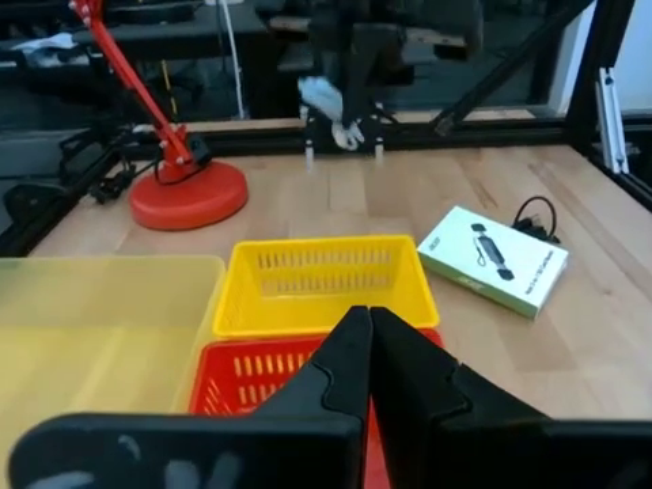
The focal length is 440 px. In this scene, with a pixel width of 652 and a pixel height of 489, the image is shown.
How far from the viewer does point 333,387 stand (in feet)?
0.213

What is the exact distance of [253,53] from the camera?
93.7cm

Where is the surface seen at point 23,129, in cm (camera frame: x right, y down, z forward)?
(-225.3, -85.6, 324.8)

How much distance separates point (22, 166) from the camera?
295.3 centimetres

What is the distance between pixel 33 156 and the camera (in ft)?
10.124

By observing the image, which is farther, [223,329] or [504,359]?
[504,359]

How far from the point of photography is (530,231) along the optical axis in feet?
1.477

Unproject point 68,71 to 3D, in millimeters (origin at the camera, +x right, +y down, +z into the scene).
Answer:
(-1055, -710, 1790)

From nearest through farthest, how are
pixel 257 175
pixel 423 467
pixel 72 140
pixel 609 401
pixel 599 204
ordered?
pixel 423 467 → pixel 609 401 → pixel 599 204 → pixel 257 175 → pixel 72 140

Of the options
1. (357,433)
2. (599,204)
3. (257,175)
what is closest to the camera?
(357,433)

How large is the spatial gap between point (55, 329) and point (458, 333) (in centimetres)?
34.4

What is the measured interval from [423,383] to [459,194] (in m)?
0.526

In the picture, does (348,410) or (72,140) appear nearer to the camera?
(348,410)

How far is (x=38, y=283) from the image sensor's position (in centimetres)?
36.4

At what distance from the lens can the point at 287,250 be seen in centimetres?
38.3

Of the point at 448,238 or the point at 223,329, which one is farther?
the point at 448,238

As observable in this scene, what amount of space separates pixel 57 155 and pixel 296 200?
316.5 cm

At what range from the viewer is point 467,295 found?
397 millimetres

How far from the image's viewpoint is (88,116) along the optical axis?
3179 mm

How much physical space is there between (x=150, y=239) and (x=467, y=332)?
35.7 cm

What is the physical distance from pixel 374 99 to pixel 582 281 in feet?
0.838

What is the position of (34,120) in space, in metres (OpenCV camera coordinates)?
(-2.149, -0.917, 3.215)

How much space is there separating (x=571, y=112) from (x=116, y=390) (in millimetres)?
703
